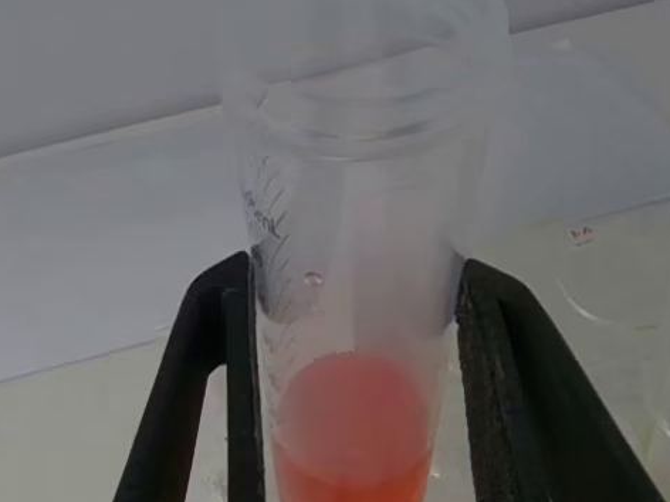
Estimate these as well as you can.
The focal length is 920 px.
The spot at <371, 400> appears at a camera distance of 12.5cm.
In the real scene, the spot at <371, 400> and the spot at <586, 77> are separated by 29.6cm, point to point.
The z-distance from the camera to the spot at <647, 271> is 31.8cm.
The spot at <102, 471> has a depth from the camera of 26.3cm.
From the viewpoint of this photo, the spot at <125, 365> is 29.1cm away.
